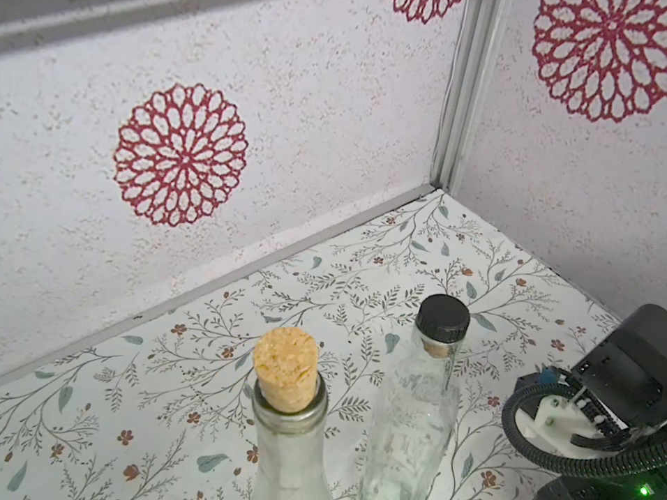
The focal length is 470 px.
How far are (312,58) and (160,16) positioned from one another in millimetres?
194

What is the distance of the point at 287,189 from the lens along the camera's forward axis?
687 mm

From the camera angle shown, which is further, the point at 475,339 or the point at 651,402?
the point at 475,339

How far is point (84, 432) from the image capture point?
0.47m

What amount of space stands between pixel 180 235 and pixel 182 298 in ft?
0.27

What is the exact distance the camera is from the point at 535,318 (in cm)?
61.6

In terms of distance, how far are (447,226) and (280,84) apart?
325mm

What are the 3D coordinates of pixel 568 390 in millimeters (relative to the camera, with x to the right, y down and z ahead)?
(151, 86, 302)

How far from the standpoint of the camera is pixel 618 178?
64.5 cm

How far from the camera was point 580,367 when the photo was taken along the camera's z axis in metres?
0.30

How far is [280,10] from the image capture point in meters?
0.55

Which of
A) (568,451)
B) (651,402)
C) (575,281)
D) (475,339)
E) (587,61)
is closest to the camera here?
(651,402)

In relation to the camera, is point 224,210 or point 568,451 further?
point 224,210

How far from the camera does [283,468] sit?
7.12 inches

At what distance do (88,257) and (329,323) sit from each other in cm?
30.1

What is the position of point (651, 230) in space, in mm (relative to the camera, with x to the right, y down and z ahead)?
(411, -20, 631)

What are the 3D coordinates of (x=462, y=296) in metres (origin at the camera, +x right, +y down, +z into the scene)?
(0.172, 0.062, 0.638)

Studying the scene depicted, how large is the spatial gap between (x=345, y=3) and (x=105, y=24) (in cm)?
27.9

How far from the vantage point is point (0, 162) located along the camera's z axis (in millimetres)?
446

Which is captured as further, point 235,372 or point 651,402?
point 235,372

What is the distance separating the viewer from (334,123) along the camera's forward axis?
680 millimetres

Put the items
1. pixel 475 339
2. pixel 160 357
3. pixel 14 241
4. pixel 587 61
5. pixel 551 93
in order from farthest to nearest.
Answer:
pixel 551 93 → pixel 587 61 → pixel 475 339 → pixel 160 357 → pixel 14 241

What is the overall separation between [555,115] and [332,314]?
0.41 m
